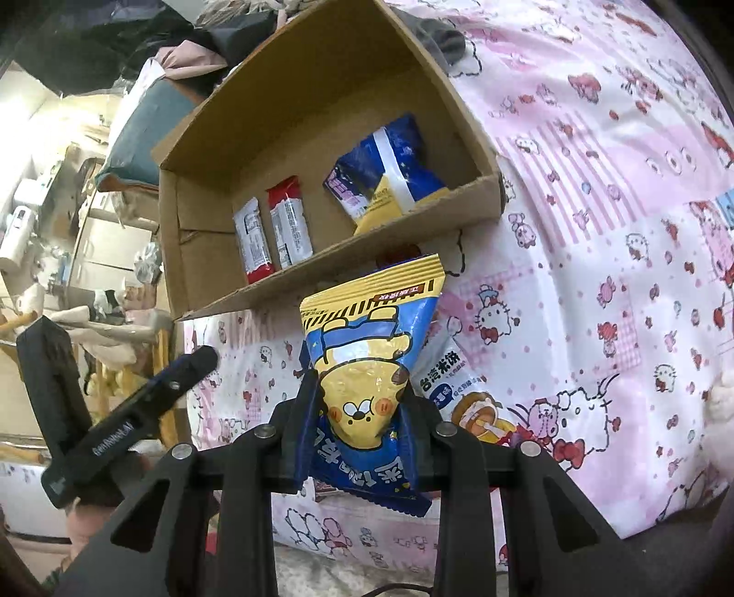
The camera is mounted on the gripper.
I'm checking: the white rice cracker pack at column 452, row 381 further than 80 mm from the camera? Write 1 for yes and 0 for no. 1
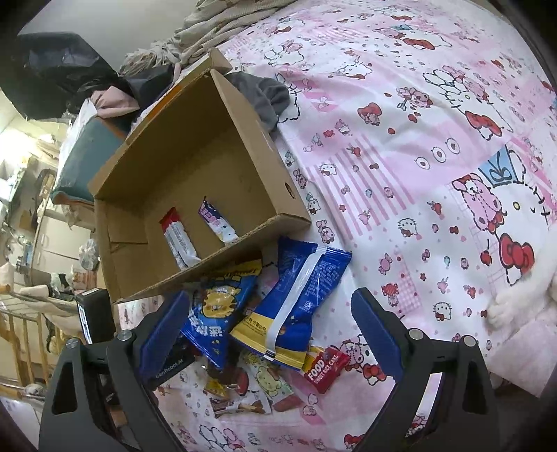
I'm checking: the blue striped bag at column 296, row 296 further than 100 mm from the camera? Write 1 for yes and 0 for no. 1
